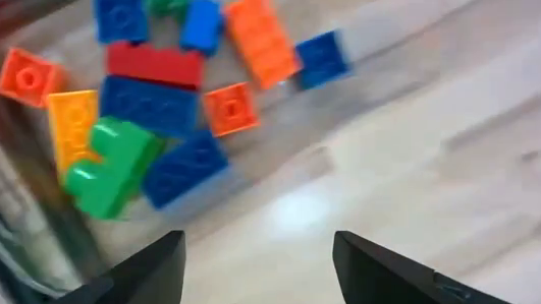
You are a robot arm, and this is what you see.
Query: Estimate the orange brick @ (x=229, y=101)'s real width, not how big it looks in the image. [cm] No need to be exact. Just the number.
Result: 3
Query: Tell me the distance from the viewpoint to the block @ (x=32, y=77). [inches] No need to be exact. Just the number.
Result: 9
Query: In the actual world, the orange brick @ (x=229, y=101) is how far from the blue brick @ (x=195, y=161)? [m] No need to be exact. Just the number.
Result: 0.05
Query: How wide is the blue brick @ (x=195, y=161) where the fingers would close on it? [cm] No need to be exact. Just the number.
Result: 3
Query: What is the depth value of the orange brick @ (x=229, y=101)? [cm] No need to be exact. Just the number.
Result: 24
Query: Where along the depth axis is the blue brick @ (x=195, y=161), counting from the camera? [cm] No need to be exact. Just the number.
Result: 24
